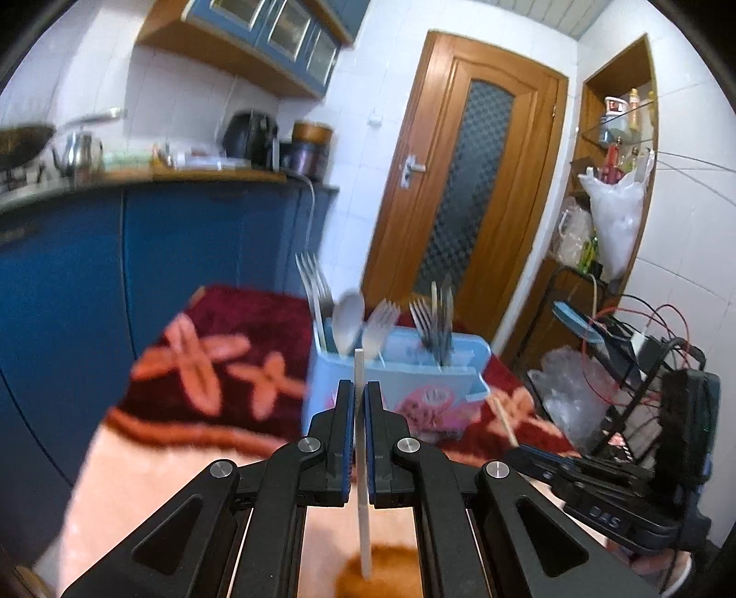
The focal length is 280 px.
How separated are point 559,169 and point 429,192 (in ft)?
2.567

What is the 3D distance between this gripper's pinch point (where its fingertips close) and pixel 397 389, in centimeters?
11.1

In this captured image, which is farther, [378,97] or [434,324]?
[378,97]

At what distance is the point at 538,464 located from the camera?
0.481ft

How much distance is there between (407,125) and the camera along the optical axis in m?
1.223

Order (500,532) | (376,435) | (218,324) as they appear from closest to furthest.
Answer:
(500,532) < (376,435) < (218,324)

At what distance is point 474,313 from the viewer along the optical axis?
1537mm

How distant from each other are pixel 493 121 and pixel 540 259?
2.563 ft

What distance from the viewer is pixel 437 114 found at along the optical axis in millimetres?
1149

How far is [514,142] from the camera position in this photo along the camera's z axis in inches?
44.76

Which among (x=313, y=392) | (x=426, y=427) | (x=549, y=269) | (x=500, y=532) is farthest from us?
(x=549, y=269)

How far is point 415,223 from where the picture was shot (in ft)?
4.603

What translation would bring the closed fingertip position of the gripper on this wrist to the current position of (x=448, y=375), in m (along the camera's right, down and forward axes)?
(0.076, 0.018, 0.107)

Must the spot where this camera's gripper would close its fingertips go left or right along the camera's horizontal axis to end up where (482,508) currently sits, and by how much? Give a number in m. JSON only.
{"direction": "right", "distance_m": 0.034}

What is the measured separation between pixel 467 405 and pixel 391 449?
219 millimetres

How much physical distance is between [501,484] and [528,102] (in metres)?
1.762

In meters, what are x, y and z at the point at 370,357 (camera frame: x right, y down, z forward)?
(0.008, 0.041, 0.271)

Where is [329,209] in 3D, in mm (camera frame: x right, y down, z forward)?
(-190, -615, 1564)

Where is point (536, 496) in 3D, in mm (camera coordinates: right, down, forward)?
(47, 49, 54)

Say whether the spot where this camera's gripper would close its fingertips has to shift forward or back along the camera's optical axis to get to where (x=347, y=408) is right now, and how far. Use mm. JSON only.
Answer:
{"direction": "back", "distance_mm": 28}

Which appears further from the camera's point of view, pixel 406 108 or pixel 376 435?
pixel 406 108

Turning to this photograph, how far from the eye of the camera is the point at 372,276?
1558mm

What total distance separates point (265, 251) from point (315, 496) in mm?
1121

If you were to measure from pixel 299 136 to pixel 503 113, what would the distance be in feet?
3.590

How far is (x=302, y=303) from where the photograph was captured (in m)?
0.513

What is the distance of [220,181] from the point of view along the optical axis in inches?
26.48

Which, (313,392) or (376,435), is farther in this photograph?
(313,392)
